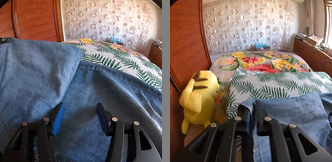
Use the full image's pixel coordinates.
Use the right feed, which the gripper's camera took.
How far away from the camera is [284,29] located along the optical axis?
1.524 metres

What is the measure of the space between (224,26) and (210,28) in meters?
0.334

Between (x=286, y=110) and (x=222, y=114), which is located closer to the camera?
(x=286, y=110)

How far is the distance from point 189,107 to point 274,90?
0.395 meters

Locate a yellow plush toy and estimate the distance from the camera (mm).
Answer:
(200, 99), 326 mm

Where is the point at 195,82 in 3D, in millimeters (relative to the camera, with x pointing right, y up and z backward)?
(-342, -5, -408)

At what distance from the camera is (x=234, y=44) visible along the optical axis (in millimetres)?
1707

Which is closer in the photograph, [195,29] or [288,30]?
[195,29]

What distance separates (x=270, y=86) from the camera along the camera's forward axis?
309 mm

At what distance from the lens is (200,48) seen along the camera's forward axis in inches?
28.48

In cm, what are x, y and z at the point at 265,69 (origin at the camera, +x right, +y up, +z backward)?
(14.7, 11.8, -82.4)

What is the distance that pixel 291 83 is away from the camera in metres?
0.318

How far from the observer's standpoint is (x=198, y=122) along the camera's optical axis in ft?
1.054

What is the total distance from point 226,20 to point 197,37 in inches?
43.24

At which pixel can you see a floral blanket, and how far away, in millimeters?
(255, 60), 988 millimeters

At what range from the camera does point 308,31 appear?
137.0 cm

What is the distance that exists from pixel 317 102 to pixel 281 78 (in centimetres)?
19.9

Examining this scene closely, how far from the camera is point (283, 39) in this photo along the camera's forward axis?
67.08 inches

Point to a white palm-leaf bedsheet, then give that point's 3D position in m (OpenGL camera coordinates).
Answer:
[268, 86], at (0.068, -0.020, -0.311)

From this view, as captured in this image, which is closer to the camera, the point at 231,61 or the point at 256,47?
the point at 231,61
